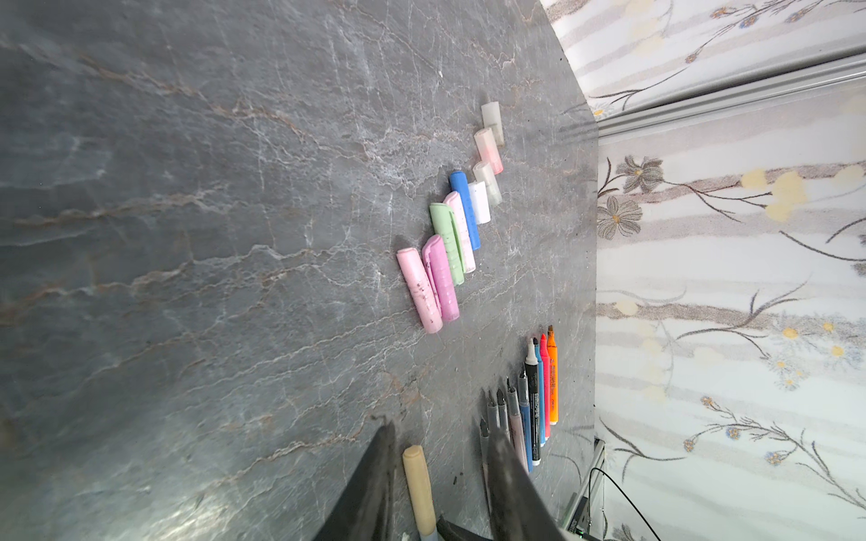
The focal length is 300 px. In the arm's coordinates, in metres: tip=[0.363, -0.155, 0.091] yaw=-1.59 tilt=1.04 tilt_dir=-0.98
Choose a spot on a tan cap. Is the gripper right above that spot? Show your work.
Tan cap: pixel (417, 478)
Where the gripper would land: (306, 389)
Error right in the picture ≈ 0.067 m
Error up in the picture ≈ -0.067 m
Picture right, in the arm's axes = (cos(yaw), sin(yaw)) = (cos(-1.59), sin(-1.59)) = (-0.019, -1.000)
Picture up, in the arm's axes = (-sin(yaw), cos(yaw)) = (1.000, -0.019)
Move = error right · picture right + error up · picture up = 0.067 · (-0.019, -1.000) + (-0.067) · (1.000, -0.019) = (-0.068, -0.066) m
New position = tip + move = (0.363, -0.155) + (-0.068, -0.066) = (0.295, -0.221) m
Distance to move = √((-0.068)² + (-0.066)²) = 0.095 m
Lined up (within 0.02 m)? 0.095 ≥ 0.02, so no
